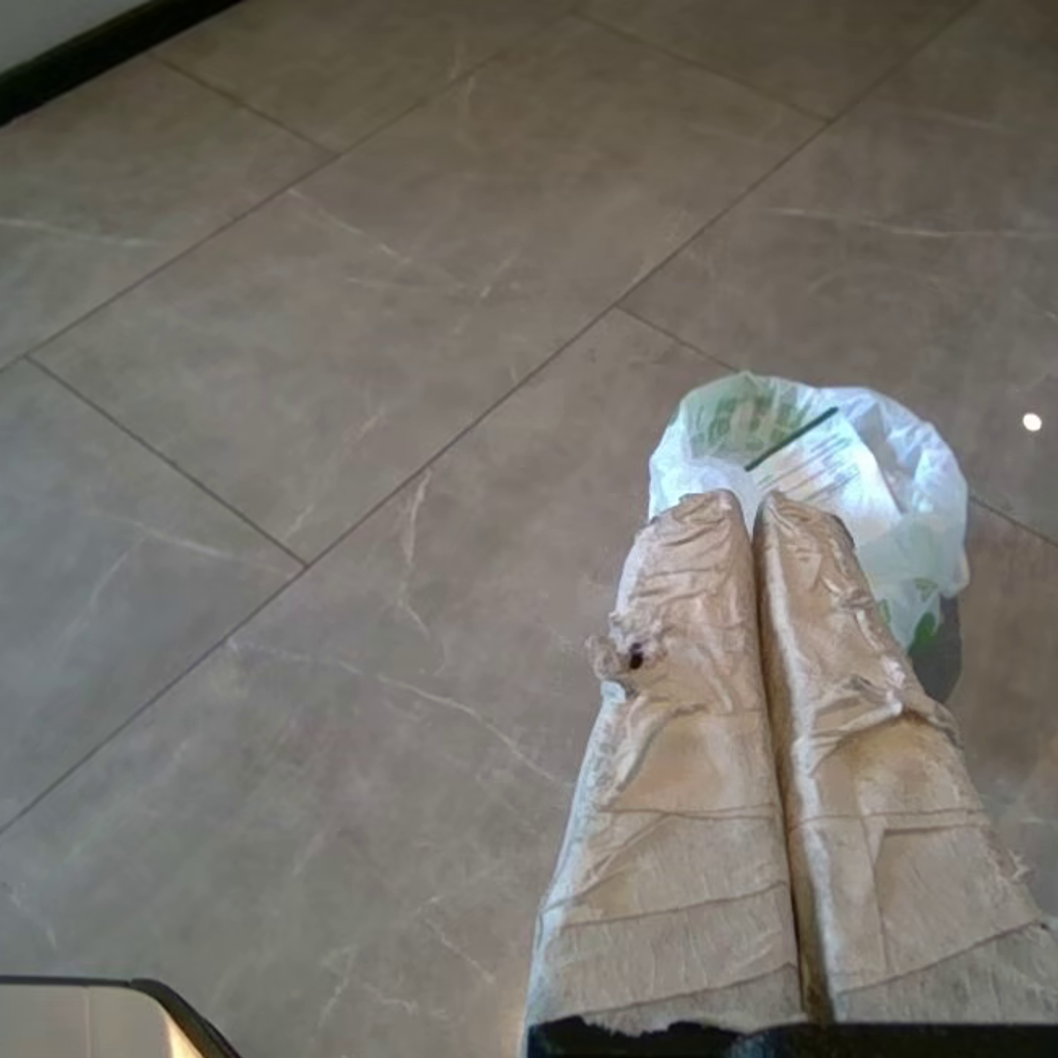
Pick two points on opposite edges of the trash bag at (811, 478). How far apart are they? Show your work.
Physical size ≈ 23.0 cm
Opposite edges: (677, 409), (964, 557)
Size in pixels = √((964 - 677)² + (557 - 409)²) = 323 px
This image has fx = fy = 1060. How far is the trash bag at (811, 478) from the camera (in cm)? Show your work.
Depth = focal length · physical size / size in pixels = 1060 · 23.0 / 323 = 75.5 cm
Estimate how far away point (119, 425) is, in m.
0.98
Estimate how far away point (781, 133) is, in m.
1.25
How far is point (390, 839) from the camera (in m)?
0.75
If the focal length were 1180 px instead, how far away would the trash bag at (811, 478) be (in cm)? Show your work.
Depth = focal length · physical size / size in pixels = 1180 · 23.0 / 323 = 84.0 cm
